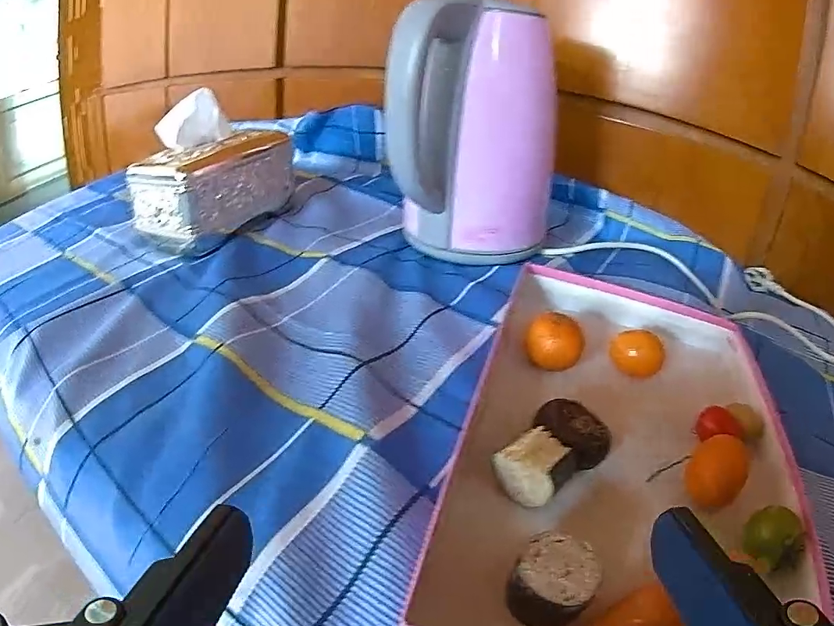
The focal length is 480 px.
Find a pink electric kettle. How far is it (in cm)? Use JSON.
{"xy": [469, 67], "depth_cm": 32.9}
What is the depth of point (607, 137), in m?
0.52
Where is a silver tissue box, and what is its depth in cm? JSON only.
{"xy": [191, 198], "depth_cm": 39.1}
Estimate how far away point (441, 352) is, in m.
0.32
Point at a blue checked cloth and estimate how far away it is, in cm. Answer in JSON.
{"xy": [291, 374], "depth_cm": 28.7}
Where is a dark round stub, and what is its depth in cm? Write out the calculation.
Location: (561, 416)
Edges: (545, 402), (604, 458)
Size in pixels = sqrt((604 - 545)^2 + (458 - 402)^2) = 81 px
Actual size ≈ 4.3 cm
Depth = focal length * actual size / size in pixels = 480 * 4.3 / 81 = 25.5 cm
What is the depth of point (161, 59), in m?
0.75
